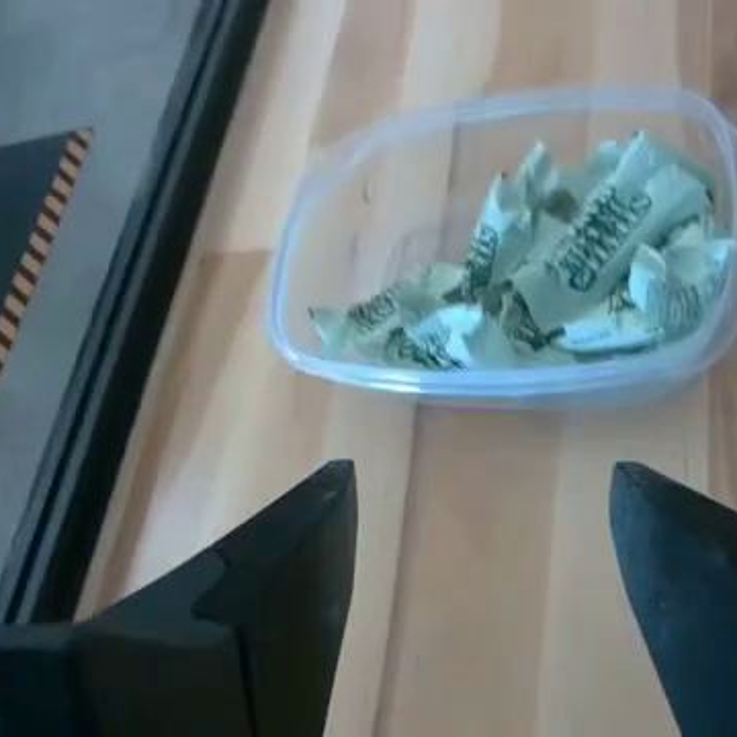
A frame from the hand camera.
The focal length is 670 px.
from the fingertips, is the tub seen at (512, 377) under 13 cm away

Yes

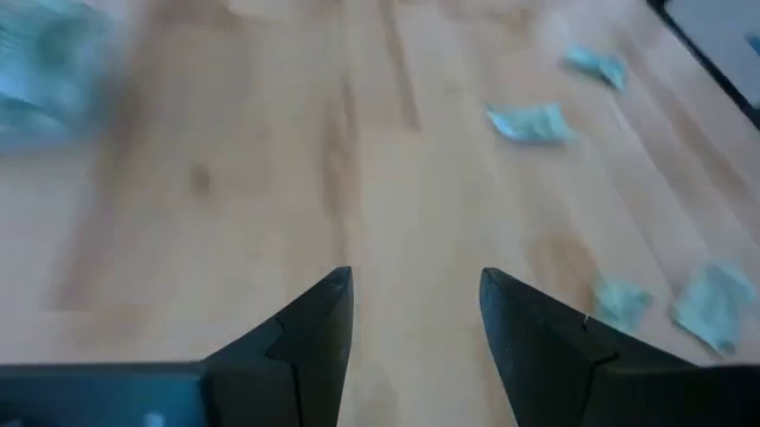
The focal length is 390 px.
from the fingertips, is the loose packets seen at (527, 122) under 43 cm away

Yes

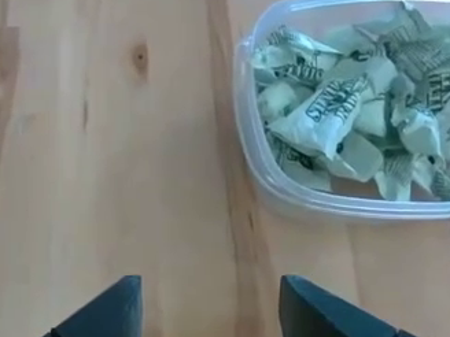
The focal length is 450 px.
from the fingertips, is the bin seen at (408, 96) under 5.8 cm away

No

